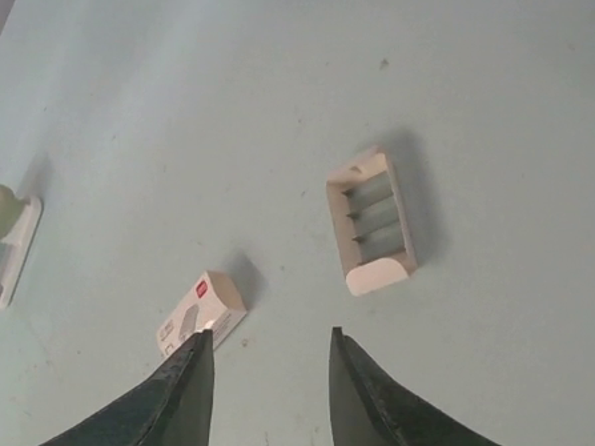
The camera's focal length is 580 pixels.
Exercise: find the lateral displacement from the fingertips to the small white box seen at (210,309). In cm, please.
Left by 3.3 cm.
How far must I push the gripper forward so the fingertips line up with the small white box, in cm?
Around 10.0 cm.
